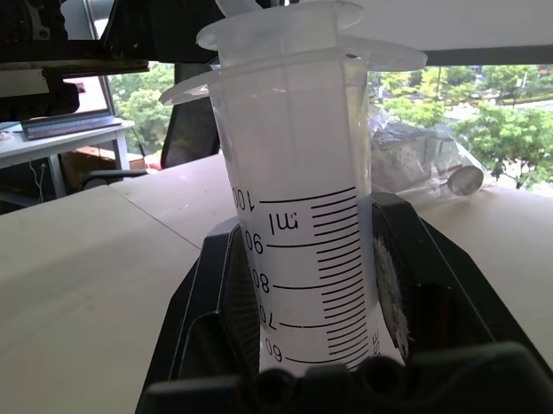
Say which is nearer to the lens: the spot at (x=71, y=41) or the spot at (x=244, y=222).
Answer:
the spot at (x=244, y=222)
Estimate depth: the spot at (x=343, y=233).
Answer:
8.0 cm
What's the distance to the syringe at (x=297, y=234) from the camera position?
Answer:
7.8 cm
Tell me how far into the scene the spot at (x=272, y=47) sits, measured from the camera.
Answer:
7.3 cm
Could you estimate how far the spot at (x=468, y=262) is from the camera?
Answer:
6.5 cm
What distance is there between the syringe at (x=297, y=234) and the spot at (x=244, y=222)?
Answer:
1.4 cm
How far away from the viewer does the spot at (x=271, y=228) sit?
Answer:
8.0 cm
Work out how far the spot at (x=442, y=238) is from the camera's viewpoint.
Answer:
7.1 cm
